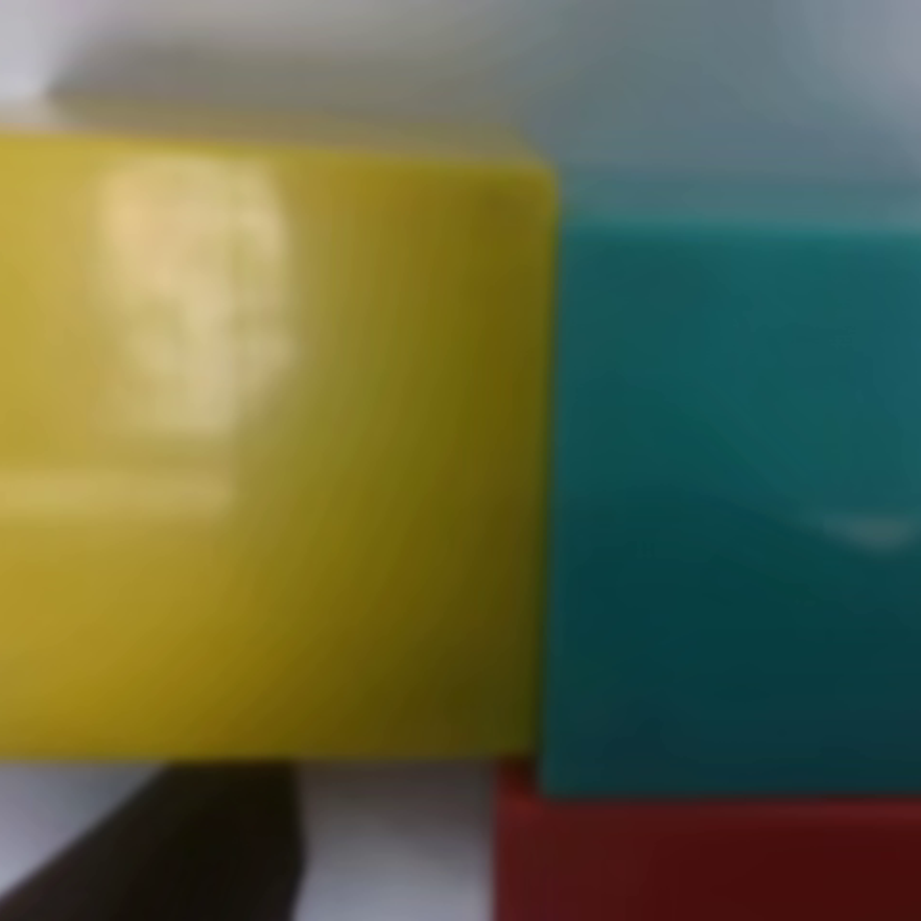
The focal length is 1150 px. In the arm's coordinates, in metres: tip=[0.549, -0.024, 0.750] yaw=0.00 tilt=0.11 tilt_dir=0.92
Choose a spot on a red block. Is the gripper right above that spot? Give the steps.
Red block: pixel (772, 854)
Spot straight below the gripper: (618, 764)
Gap right in the image: about 0.010 m
Gap up in the image: about 0.008 m, ignoring height (the point only appears below the landing spot because of the viewpoint)
Image right, in the arm's axes = (cos(yaw), sin(yaw)) = (cos(0.00), sin(0.00)) = (1.000, 0.000)
Image up, in the arm's axes = (-sin(yaw), cos(yaw)) = (0.000, 1.000)
Move = gap right * image right + gap up * image up = 0.010 * (1.000, 0.000) + 0.008 * (0.000, 1.000) = (0.010, 0.008) m
Target = tip + move = (0.549, -0.024) + (0.010, 0.008) = (0.559, -0.016) m
Length of the move = sqrt(0.010^2 + 0.008^2) = 0.013 m
Lined up (within 0.02 m)? 0.013 < 0.02, so yes
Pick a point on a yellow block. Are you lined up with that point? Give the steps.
Yellow block: pixel (254, 444)
Spot straight below the gripper: (618, 764)
Gap right in the image: about -0.028 m
Gap up in the image: about 0.042 m
Image right, in the arm's axes = (cos(yaw), sin(yaw)) = (cos(0.00), sin(0.00)) = (1.000, 0.000)
Image up, in the arm's axes = (-sin(yaw), cos(yaw)) = (0.000, 1.000)
Move = gap right * image right + gap up * image up = -0.028 * (1.000, 0.000) + 0.042 * (0.000, 1.000) = (-0.028, 0.042) m
Target = tip + move = (0.549, -0.024) + (-0.028, 0.042) = (0.521, 0.018) m
Length of the move = sqrt((-0.028)^2 + 0.042^2) = 0.050 m
Lined up (within 0.02 m)? 0.050 >= 0.02, so no
